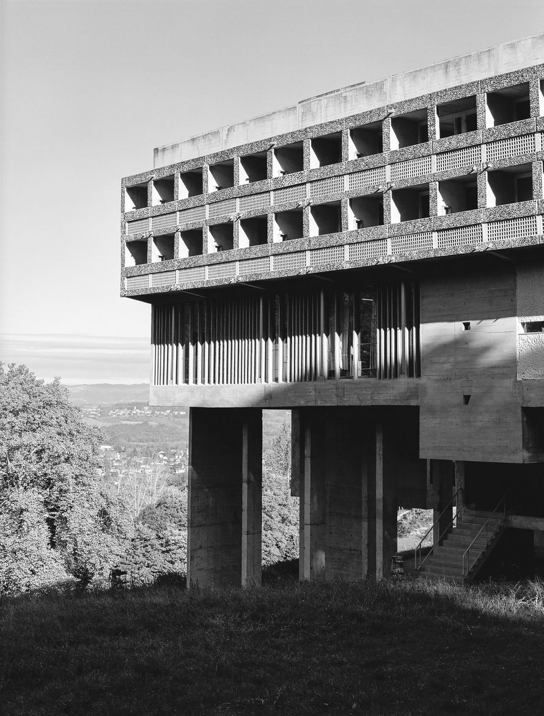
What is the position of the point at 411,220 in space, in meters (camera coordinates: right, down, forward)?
(4.26, -4.20, 25.28)

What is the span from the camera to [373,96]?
26812 millimetres

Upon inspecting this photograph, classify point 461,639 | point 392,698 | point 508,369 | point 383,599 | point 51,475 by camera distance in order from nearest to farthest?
1. point 392,698
2. point 461,639
3. point 383,599
4. point 508,369
5. point 51,475

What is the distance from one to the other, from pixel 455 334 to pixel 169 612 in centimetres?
1174

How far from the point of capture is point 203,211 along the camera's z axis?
102ft

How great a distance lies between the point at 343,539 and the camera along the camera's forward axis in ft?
117

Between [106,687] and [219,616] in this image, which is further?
[219,616]

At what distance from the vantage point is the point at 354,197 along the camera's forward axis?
2658cm

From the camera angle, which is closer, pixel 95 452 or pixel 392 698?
pixel 392 698

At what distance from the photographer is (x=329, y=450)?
35969 mm

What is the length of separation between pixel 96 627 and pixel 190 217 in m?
17.4

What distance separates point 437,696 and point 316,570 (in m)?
18.2

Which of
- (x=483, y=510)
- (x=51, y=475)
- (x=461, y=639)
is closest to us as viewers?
(x=461, y=639)

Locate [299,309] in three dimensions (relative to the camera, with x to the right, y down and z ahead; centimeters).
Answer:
(98, -176, 2988)

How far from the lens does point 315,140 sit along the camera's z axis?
92.6 ft

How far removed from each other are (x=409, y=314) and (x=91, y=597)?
13357 mm

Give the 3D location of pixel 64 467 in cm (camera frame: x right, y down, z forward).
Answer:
(-1084, 572, 4328)

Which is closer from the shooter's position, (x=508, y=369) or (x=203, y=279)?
(x=508, y=369)

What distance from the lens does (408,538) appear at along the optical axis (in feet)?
257

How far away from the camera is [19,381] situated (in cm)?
4644

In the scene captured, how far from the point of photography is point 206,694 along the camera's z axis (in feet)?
46.2

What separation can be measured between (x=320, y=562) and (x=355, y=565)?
11.7 feet

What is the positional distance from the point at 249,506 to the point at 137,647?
17111 millimetres
